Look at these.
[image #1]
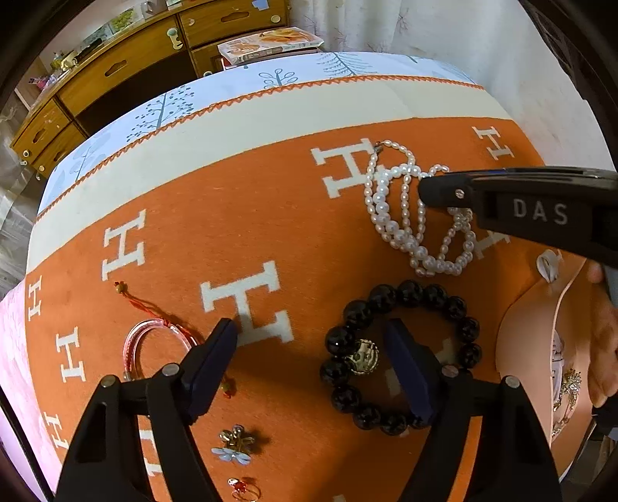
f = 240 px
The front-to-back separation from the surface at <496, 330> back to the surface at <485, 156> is 4.2cm.
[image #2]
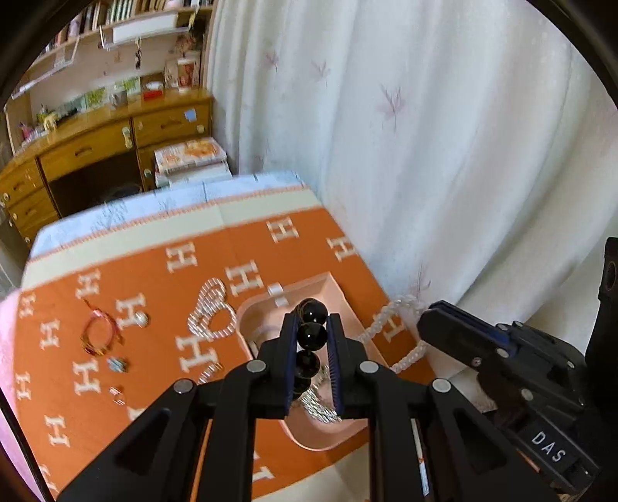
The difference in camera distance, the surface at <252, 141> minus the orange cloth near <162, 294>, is 38.0cm.
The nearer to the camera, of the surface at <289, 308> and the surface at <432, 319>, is the surface at <432, 319>.
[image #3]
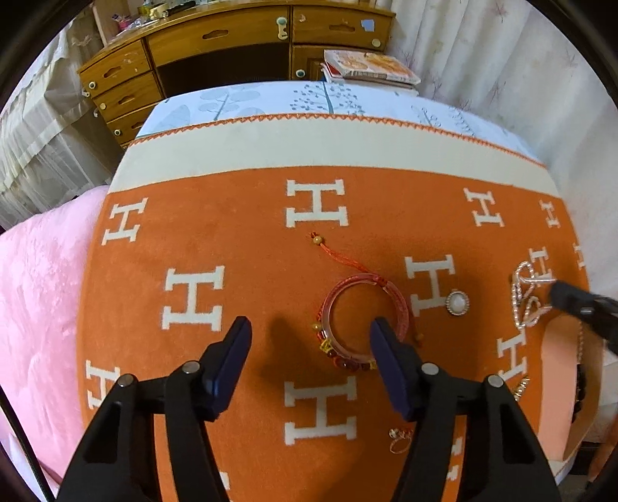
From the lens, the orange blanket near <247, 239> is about 16.3cm away.
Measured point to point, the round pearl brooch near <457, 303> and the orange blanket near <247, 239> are 16.2cm apart.
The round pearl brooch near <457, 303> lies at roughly 15.1cm from the camera.
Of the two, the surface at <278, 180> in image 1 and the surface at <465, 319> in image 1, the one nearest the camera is the surface at <465, 319> in image 1.
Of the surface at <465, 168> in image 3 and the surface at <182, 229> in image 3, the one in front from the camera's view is the surface at <182, 229> in image 3.
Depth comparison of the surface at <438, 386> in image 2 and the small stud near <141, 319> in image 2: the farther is the small stud near <141, 319> in image 2.
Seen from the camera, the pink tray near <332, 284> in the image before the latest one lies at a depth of 29.6cm.
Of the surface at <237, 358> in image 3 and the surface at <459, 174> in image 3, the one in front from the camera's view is the surface at <237, 358> in image 3.
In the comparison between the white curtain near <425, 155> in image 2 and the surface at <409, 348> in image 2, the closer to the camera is the white curtain near <425, 155> in image 2.
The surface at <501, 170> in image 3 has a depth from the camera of 21.4cm.
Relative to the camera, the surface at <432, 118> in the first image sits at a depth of 16.8cm.
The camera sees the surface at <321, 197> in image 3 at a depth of 17.8cm.
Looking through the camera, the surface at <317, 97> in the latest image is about 23.2cm away.
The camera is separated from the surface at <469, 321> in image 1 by 10.9cm.
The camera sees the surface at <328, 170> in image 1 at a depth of 14.7cm.
